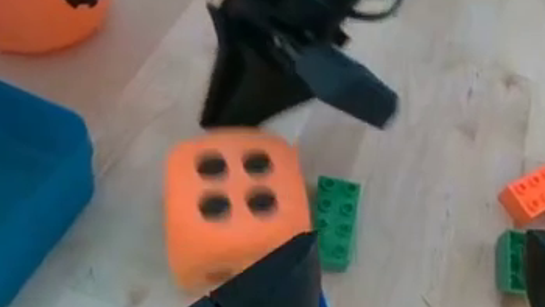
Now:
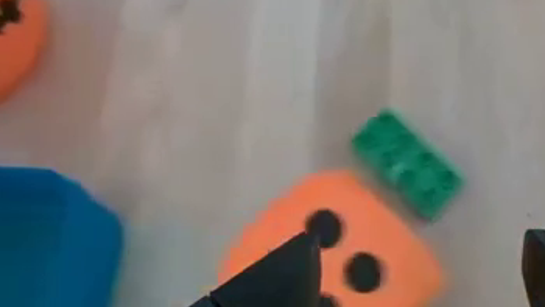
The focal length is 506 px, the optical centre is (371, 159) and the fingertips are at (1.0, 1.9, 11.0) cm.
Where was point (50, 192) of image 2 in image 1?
[58, 140]
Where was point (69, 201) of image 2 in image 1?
[73, 153]
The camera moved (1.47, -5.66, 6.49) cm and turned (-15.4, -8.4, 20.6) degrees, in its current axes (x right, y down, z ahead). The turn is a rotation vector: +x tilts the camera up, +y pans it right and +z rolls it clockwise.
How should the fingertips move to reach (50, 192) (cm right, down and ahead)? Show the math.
Match in image 1: (58, 140)
Lens distortion: small
With the camera's turn undone = (58, 140) rotated by (15.4, 8.4, -20.6) degrees = (136, 104)
Shift in y = 104 - 192 = -88 px
Pixels from centre = 104 - 159 = -55 px
Depth = (focal length * move down - pixels from centre * move ahead) / shift = (506 * (-5.66) - (-55) * 6.49) / (-88) = (-2863.96 - (-356.95)) / (-88) = -2507.01 / (-88) = 28.5 cm
Right of the camera ~ -18.3 cm
Down from the camera ~ 1.9 cm
Offset = (right, down, depth) - fingertips = (-18.3, 1.9, 28.5) - (1.0, 1.9, 11.0) = (-19.3, 0.0, 17.5) cm
Between the fingers? no
